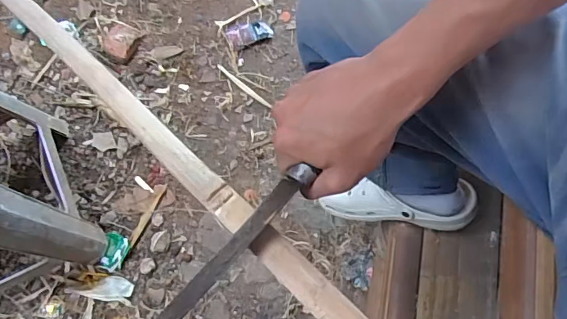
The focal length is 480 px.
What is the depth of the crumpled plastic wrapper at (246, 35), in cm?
119.8
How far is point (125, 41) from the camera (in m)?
1.157
